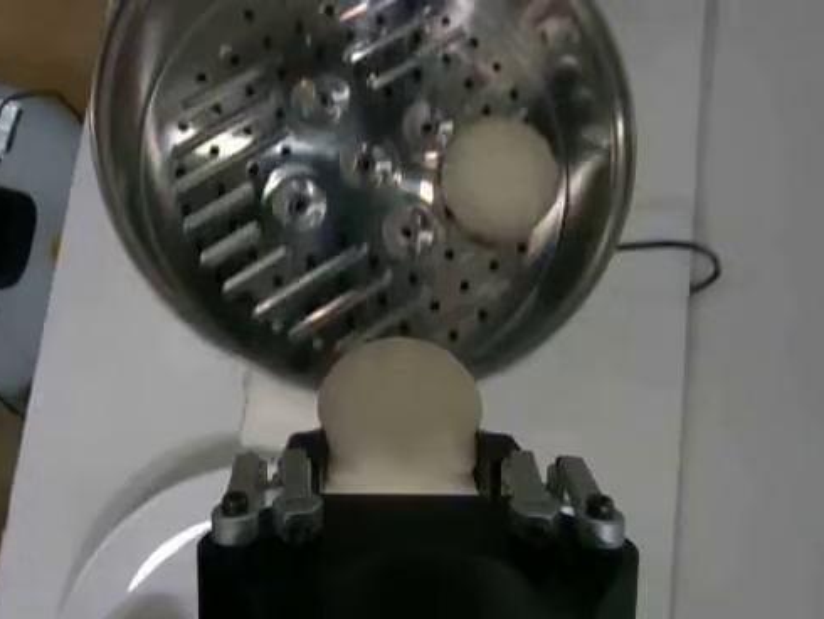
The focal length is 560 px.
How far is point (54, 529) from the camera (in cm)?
45.1
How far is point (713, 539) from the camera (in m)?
0.50
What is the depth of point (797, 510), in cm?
50.5
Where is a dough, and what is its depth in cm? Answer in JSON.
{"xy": [498, 164], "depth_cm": 32.9}
